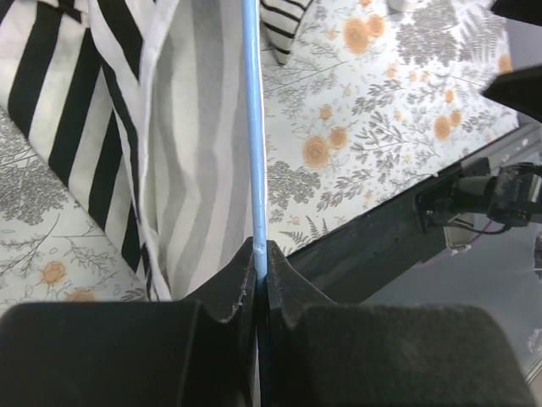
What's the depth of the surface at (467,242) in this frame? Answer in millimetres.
601 millimetres
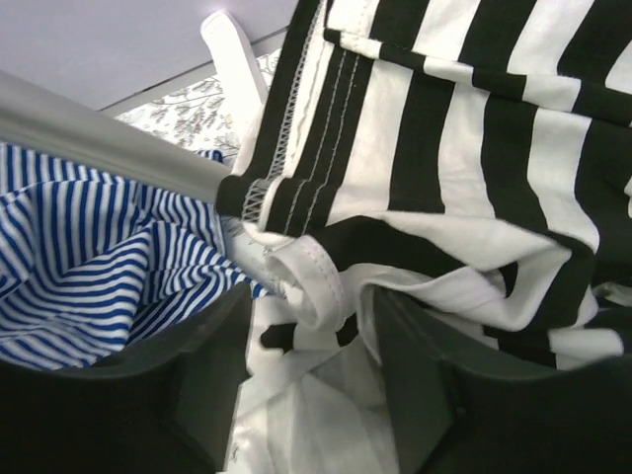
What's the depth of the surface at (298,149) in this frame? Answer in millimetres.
153 millimetres
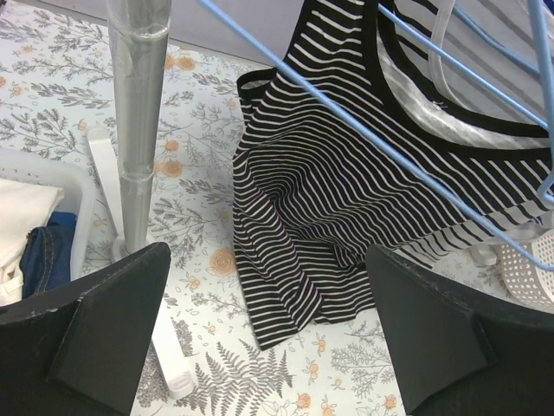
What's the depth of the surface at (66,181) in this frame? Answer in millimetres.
370 millimetres
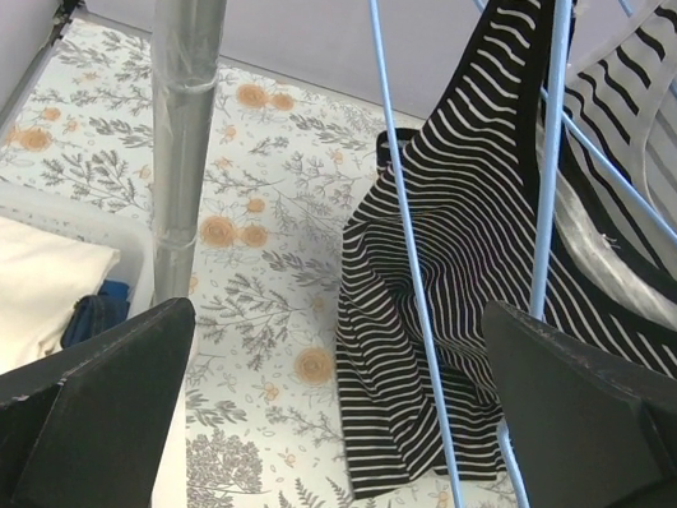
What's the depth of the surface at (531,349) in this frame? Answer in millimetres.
114 millimetres
